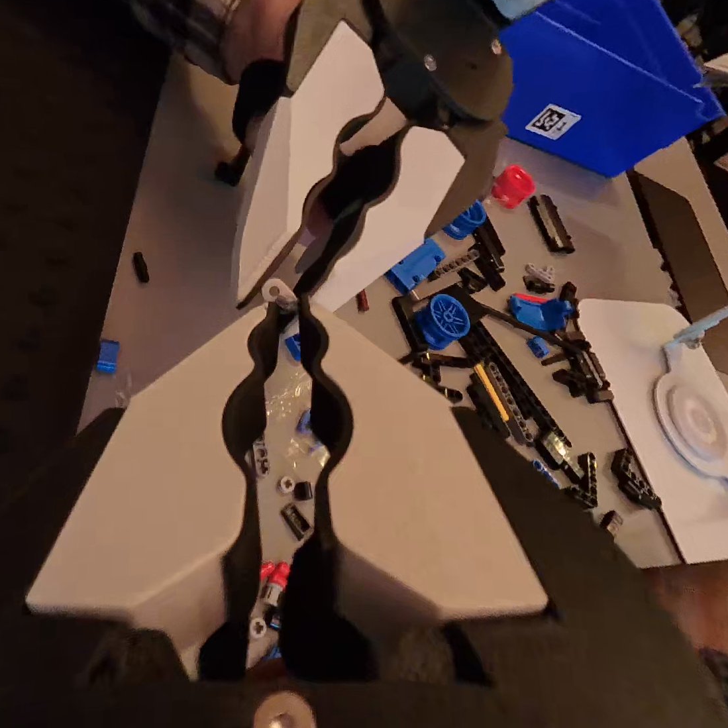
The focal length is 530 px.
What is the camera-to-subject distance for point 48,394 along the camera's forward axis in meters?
0.195

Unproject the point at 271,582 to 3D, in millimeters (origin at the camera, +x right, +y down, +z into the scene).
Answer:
(-43, 95, 230)

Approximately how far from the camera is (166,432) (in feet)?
0.279

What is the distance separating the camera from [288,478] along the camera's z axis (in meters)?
0.256

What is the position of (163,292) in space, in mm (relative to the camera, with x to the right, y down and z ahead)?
(-106, -38, 263)

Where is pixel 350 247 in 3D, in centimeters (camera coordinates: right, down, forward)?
(-0.6, -3.6, 16.4)

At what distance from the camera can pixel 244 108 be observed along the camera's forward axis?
0.636 ft

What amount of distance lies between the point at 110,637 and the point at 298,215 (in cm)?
12.2

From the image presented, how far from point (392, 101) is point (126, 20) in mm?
215

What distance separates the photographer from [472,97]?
20.5 centimetres

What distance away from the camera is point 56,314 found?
20.9cm

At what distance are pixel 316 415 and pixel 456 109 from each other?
0.471ft

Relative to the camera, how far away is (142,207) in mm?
277

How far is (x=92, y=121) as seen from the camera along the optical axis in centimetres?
25.7

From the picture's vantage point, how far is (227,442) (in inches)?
3.40
